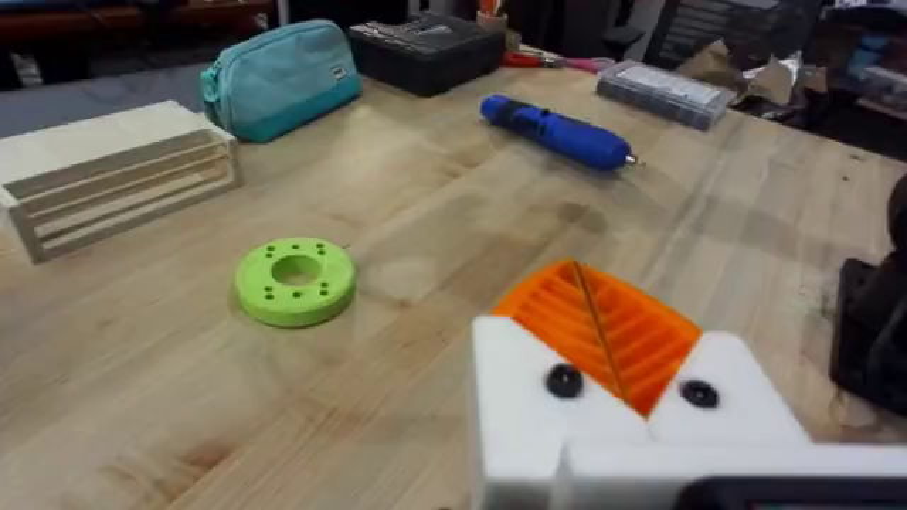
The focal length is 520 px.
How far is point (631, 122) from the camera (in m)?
0.773
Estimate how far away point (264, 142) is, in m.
0.591
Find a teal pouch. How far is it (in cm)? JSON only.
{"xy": [281, 77], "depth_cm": 59.6}
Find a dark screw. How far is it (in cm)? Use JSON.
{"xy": [564, 388], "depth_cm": 11.3}
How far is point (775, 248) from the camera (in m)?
0.539
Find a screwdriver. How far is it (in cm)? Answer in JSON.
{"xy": [581, 140], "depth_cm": 61.6}
